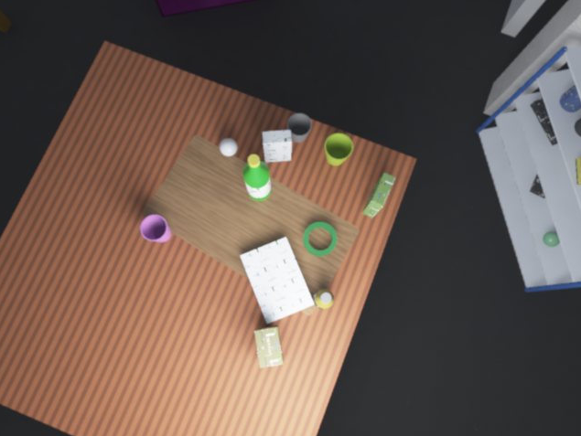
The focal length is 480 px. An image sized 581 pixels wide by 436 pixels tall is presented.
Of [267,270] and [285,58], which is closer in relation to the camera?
[267,270]

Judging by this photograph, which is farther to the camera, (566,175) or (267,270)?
(566,175)

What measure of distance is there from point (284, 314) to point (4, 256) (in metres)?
0.893

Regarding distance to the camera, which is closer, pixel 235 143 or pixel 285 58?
pixel 235 143

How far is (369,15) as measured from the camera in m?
2.459

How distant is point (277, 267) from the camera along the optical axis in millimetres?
1468

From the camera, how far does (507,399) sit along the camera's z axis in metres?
2.096

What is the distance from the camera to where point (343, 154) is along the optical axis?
1.577 meters

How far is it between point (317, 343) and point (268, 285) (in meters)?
0.229

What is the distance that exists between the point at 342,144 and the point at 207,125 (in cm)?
45.2

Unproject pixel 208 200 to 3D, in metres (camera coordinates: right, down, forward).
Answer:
(-0.264, -0.056, 1.543)

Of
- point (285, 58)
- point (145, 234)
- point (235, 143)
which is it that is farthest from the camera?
point (285, 58)

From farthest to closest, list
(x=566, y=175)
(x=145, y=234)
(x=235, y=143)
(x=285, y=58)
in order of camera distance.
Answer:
(x=285, y=58) → (x=566, y=175) → (x=235, y=143) → (x=145, y=234)

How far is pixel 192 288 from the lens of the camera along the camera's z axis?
1488 millimetres

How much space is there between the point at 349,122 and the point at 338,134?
0.880 m

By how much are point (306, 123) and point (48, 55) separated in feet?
5.228

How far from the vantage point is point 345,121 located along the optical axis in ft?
7.688

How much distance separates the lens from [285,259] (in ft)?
4.835

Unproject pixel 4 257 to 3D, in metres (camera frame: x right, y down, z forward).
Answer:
(-0.894, 0.123, 1.499)

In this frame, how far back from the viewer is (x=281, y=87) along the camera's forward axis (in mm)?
2374

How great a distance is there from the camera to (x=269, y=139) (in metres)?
1.406

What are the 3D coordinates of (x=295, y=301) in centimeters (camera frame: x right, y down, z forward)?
(1.4, 25.1, 144.9)

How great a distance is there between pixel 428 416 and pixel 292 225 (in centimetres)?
116.1
